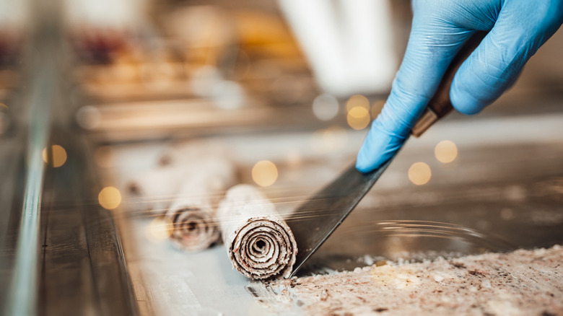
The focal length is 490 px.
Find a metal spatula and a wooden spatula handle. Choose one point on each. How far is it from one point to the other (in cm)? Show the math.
Metal spatula: at (361, 183), depth ≈ 25.0 cm
Wooden spatula handle: at (444, 88), depth ≈ 25.9 cm
Difference in the image plane ≈ 6.8 cm
Depth difference = 25.9 - 25.0 = 0.9 cm
Distance = √(difference in the image plane² + depth difference²) = √(6.8² + 0.9²) = 6.9 cm
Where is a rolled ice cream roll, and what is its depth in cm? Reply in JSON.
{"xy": [255, 234], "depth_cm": 21.5}
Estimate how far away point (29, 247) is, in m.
0.207
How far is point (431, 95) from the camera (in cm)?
25.5
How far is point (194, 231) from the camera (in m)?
0.251
